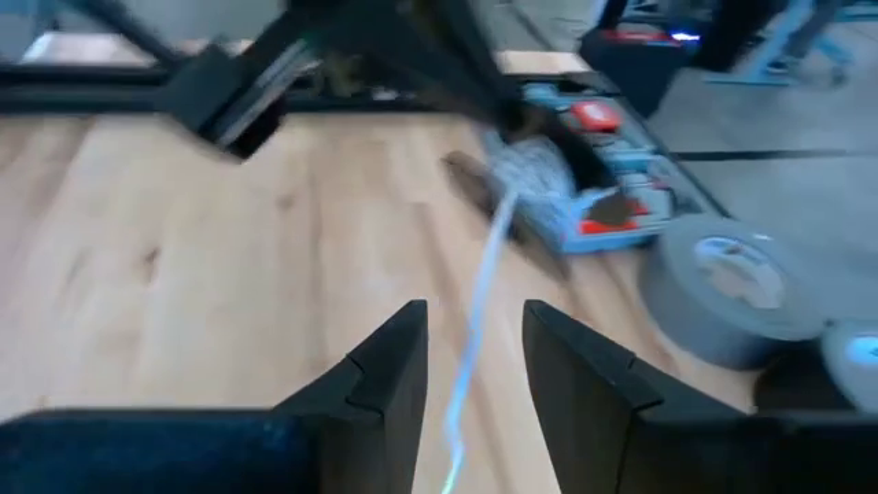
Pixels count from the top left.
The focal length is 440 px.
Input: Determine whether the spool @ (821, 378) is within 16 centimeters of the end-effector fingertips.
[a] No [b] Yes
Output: a
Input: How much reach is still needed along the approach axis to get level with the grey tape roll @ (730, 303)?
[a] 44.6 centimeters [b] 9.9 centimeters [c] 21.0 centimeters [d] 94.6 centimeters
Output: c
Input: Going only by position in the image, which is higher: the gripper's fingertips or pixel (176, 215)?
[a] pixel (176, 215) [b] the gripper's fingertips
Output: a
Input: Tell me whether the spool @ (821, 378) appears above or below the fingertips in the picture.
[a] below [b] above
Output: a
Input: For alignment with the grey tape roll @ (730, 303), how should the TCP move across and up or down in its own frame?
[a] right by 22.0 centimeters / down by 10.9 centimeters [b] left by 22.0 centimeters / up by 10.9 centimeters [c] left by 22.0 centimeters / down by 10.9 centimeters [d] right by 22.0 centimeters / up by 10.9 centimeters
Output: a
